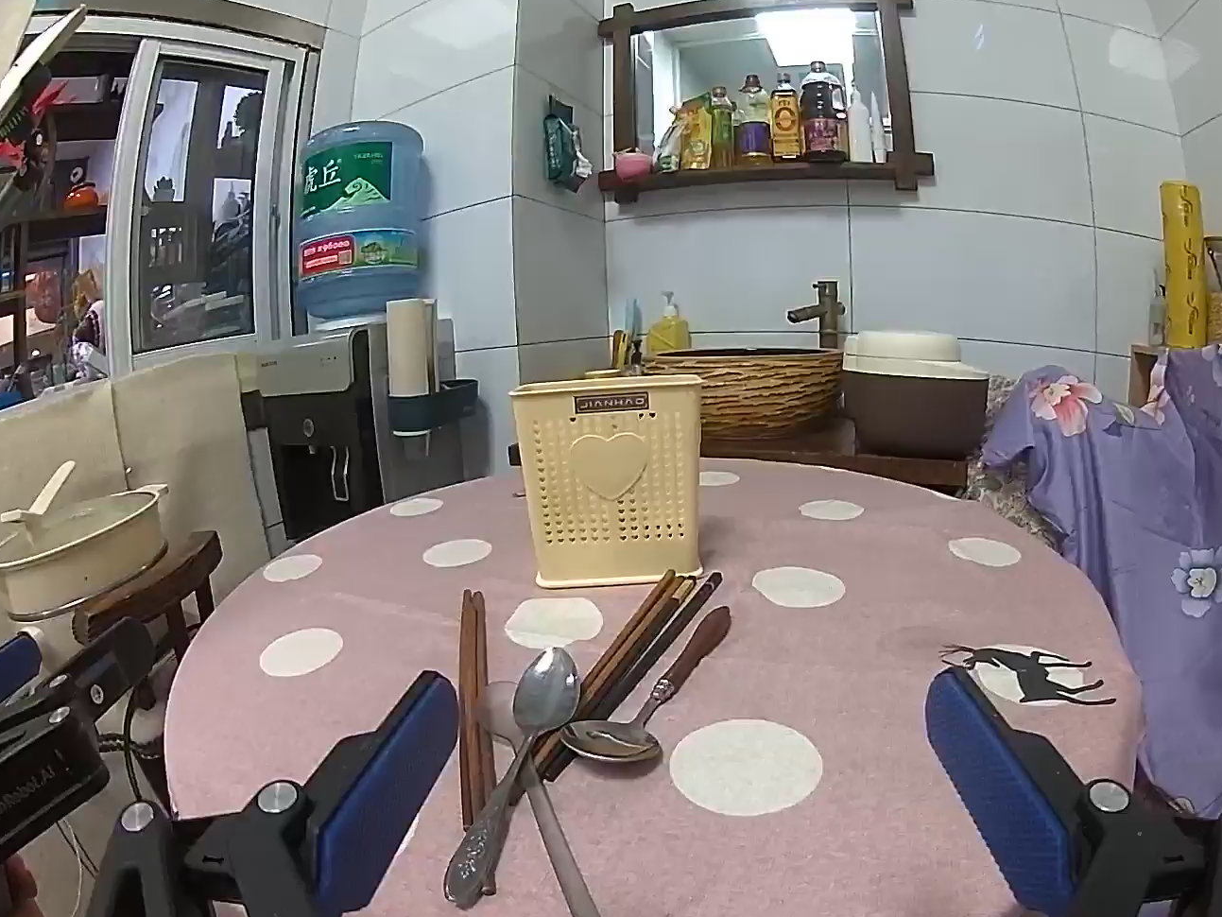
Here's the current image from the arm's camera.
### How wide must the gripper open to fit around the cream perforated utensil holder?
12.9 cm

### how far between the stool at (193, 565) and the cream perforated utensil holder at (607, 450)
50.6 cm

